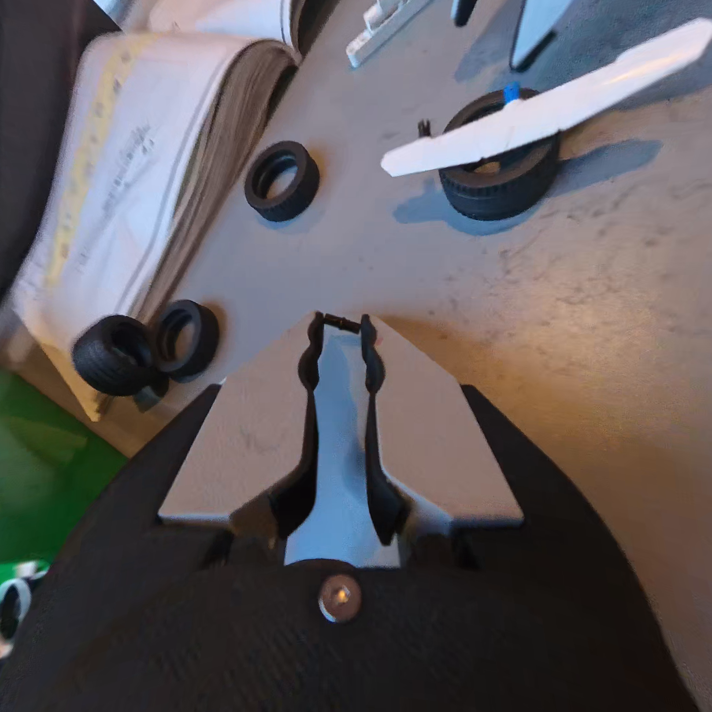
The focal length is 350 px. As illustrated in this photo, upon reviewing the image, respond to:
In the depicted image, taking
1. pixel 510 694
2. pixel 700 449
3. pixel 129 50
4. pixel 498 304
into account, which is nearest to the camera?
pixel 510 694

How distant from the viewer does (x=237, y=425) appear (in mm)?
82

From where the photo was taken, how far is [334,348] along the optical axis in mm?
166

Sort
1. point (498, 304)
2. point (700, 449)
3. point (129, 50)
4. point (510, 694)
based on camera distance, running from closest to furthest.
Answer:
point (510, 694) → point (700, 449) → point (498, 304) → point (129, 50)

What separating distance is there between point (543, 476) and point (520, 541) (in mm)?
16

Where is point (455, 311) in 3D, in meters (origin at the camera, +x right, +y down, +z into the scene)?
(0.040, -0.019, 0.146)

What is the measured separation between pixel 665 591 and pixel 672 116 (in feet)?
0.51

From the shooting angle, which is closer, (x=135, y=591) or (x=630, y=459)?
(x=135, y=591)

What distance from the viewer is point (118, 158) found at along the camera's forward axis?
232 millimetres

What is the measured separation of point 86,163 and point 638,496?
0.37 metres

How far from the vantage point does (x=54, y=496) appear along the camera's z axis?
134mm

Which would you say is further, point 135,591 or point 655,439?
point 655,439

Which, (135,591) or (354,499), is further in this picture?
(354,499)

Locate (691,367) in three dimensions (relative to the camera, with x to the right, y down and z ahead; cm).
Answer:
(10.2, 0.3, 11.2)

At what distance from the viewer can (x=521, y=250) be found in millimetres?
141

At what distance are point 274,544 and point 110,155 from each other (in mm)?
287

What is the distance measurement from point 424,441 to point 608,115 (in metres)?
0.15

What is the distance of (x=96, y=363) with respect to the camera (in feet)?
0.58

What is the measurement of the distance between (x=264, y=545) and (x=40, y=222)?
1.371 feet

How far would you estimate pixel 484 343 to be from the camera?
139mm

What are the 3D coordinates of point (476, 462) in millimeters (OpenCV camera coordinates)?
(25, 22, 75)

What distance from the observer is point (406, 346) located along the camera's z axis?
11.1 centimetres

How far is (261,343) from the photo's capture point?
0.610 feet
